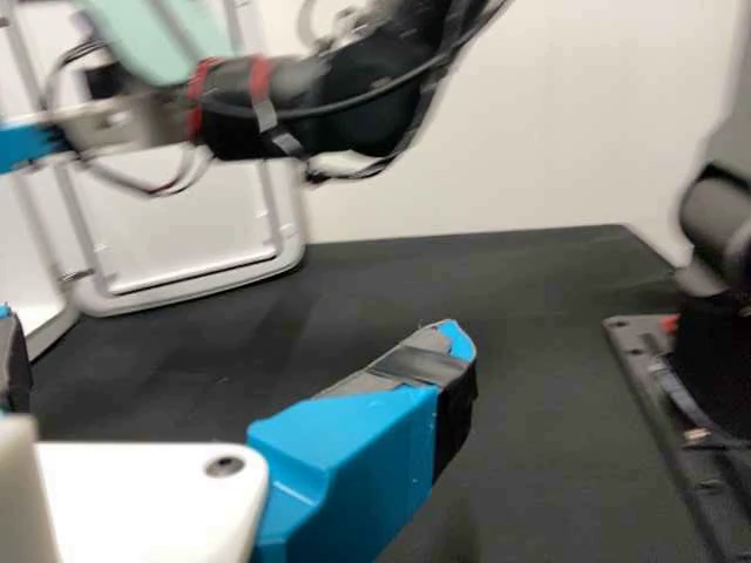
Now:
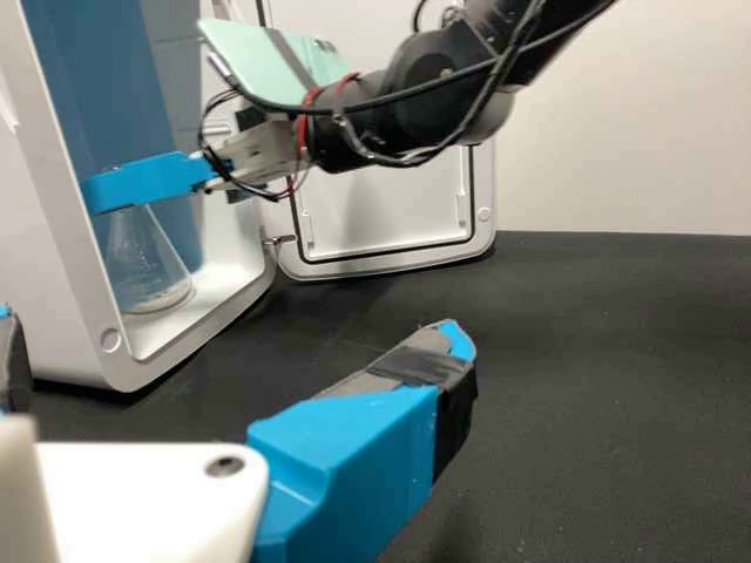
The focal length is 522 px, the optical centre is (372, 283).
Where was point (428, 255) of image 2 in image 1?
[235, 275]
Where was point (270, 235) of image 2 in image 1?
[66, 271]
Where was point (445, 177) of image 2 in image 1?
[241, 200]
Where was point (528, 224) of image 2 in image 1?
[338, 235]
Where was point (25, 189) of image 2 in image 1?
out of view
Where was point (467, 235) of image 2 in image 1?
[274, 252]
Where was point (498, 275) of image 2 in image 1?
[301, 287]
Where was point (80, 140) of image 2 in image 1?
out of view
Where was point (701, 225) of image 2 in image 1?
[476, 224]
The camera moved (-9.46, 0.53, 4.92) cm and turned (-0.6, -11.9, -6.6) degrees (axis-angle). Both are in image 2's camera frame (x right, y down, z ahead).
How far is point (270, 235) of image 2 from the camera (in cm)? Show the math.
Match in image 1: (66, 271)
Lens distortion: small
Corrected for the turn = (66, 271) rotated by (0.6, 11.9, 6.6) degrees = (201, 241)
Shift in x = 201 - 270 = -69 px
Pixels from centre = 201 - 372 = -171 px
Depth = (focal length · move right - pixels from centre · move ahead) / shift = (522 · (-9.46) - (-171) · 4.92) / (-69) = (-4938.12 - (-841.32)) / (-69) = -4096.8 / (-69) = 59.4 cm
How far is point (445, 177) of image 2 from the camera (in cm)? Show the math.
Match in image 1: (241, 200)
Lens distortion: small
Corrected for the turn = (241, 200) rotated by (0.6, 11.9, 6.6) degrees = (362, 189)
Shift in x = 362 - 445 = -83 px
Pixels from centre = 362 - 372 = -10 px
Depth = (focal length · move right - pixels from centre · move ahead) / shift = (522 · (-9.46) - (-10) · 4.92) / (-83) = (-4938.12 - (-49.2)) / (-83) = -4888.92 / (-83) = 58.9 cm
